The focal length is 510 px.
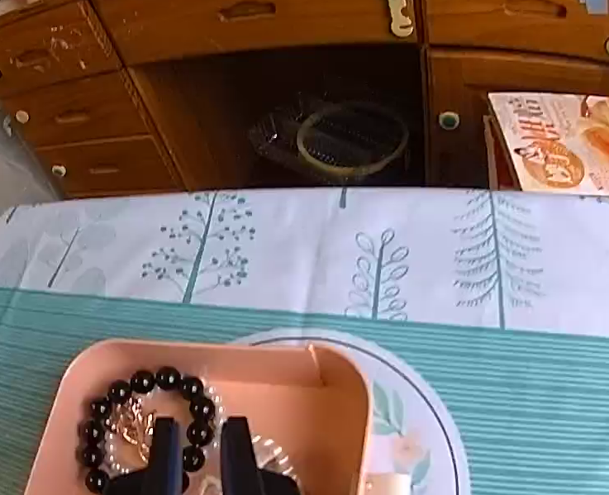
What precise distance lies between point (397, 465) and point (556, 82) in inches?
25.51

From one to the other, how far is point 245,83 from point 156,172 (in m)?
0.311

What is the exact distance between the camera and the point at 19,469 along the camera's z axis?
0.898 ft

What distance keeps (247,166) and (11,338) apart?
898 millimetres

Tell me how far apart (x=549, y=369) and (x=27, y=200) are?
1.199 m

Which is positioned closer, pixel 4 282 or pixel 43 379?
pixel 43 379

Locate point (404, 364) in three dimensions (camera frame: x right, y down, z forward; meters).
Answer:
(0.060, 0.066, 0.287)

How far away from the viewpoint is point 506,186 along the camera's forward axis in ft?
1.754

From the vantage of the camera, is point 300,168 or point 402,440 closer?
point 402,440

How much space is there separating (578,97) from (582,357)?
1.394 feet

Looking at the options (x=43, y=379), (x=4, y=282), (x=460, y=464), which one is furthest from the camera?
(x=4, y=282)

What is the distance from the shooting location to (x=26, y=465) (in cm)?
27.6

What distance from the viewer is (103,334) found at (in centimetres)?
33.5

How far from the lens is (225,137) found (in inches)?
44.86

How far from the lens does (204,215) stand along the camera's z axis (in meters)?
0.391

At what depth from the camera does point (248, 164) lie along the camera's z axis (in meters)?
1.201

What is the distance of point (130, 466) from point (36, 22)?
30.96 inches

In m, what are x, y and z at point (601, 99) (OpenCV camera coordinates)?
(0.389, -0.194, 0.551)

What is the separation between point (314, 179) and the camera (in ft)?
3.392

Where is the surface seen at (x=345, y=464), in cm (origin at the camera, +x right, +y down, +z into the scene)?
(2.5, 11.4, 25.1)

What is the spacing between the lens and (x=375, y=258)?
1.106ft

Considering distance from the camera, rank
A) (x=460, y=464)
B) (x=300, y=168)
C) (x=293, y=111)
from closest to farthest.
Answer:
(x=460, y=464), (x=300, y=168), (x=293, y=111)
